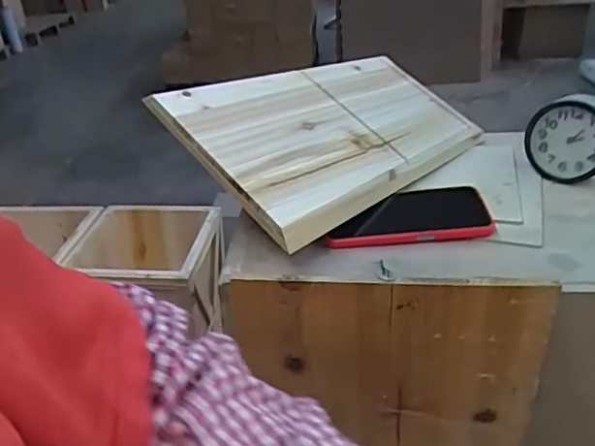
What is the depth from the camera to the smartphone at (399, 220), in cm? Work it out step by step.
Edges: (325, 235), (494, 222)
Physical span across the view: about 17.3 cm
Span in the image = sqrt((494 - 325)^2 + (235 - 222)^2) = 169 px
Focal length: about 560 px
Distance = focal length * physical span / span in the image = 560 * 17.3 / 169 = 57.3 cm
